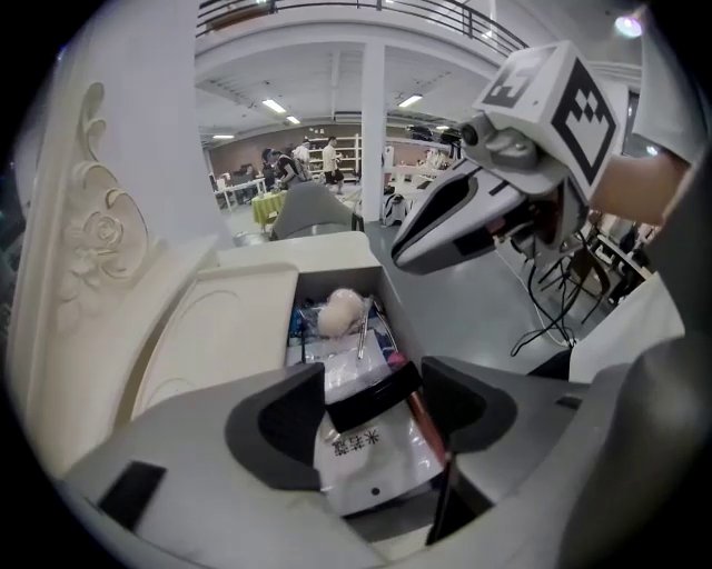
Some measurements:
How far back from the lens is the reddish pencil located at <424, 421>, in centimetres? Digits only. 10.6
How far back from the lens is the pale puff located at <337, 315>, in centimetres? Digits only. 16.7
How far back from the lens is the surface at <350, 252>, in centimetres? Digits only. 33.6
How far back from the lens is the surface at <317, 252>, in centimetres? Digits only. 34.0
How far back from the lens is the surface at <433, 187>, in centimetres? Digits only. 13.6
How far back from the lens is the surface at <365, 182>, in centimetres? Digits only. 201.8
